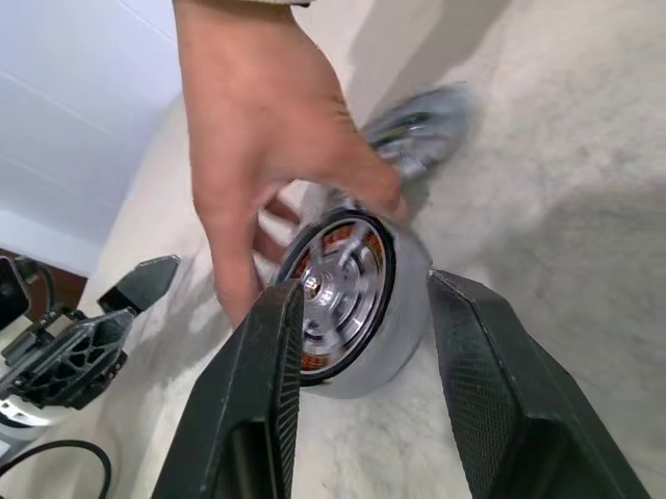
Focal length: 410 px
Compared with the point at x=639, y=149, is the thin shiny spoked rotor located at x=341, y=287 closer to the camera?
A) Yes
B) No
B
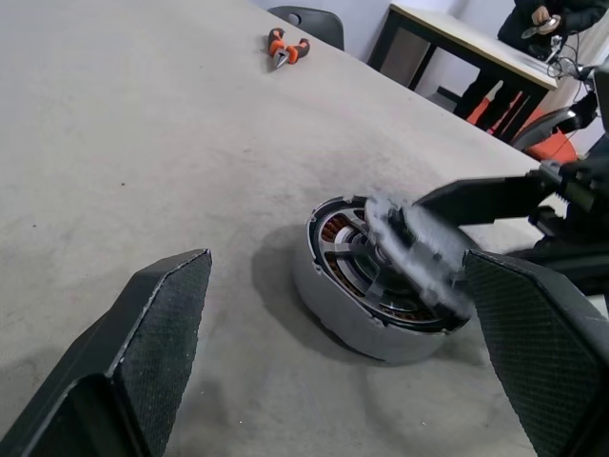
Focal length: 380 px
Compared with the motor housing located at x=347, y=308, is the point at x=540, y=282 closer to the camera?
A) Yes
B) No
A
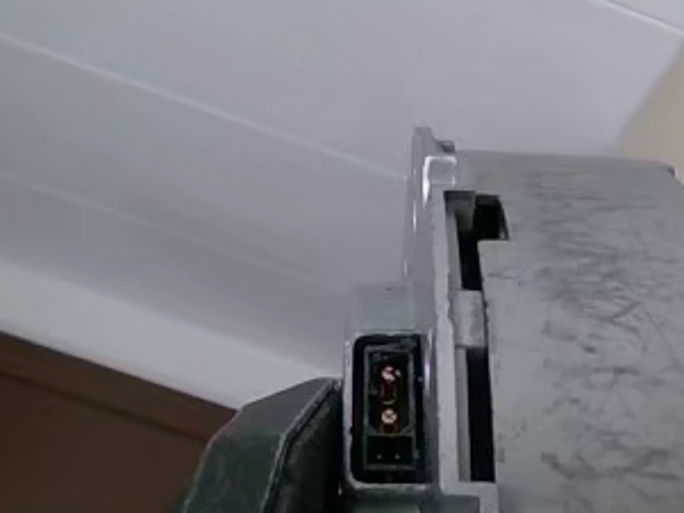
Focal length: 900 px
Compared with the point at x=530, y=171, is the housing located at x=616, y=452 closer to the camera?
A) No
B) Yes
B
